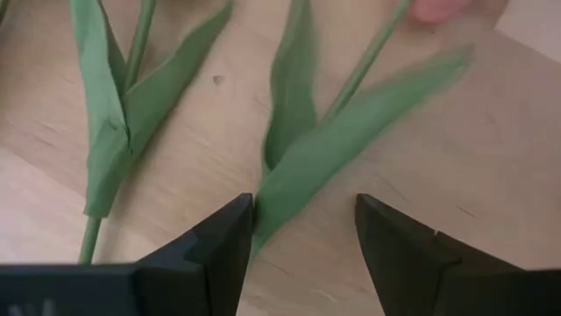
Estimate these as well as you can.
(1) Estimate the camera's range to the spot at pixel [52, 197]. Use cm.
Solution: The spot at pixel [52, 197] sits about 11.4 cm away.
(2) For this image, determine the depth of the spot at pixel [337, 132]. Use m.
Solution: The camera is 0.102 m from the spot at pixel [337, 132].
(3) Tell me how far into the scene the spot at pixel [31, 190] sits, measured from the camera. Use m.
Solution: Its depth is about 0.114 m.
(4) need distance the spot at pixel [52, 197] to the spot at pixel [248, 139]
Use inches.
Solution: Looks like 3.3 in.
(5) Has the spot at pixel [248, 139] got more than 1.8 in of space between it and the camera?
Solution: yep
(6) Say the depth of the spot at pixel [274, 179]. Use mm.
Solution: Roughly 101 mm from the viewpoint.
